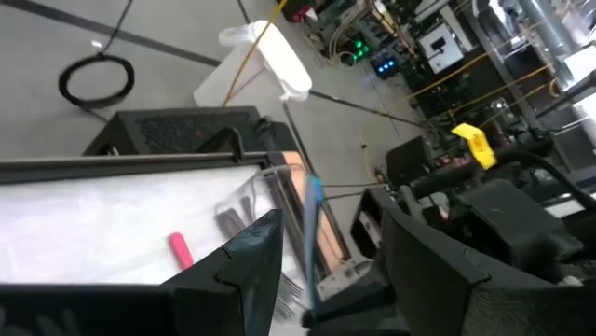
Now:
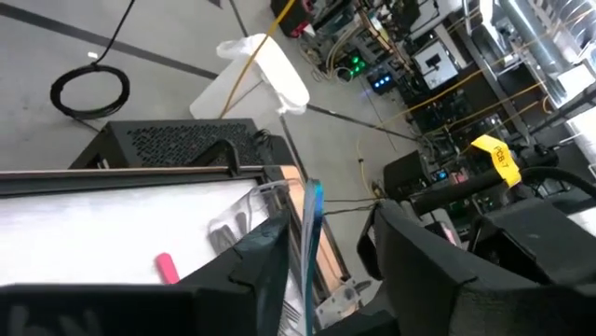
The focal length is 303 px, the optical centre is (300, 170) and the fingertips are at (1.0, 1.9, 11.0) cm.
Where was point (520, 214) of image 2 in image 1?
[485, 192]
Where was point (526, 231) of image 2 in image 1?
[490, 206]
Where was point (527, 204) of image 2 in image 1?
[491, 184]
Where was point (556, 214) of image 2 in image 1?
[515, 191]
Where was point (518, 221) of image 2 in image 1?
[482, 198]
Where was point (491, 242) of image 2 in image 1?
[463, 218]
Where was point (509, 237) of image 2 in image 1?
[476, 212]
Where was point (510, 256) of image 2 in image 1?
[480, 230]
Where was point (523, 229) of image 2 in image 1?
[487, 205]
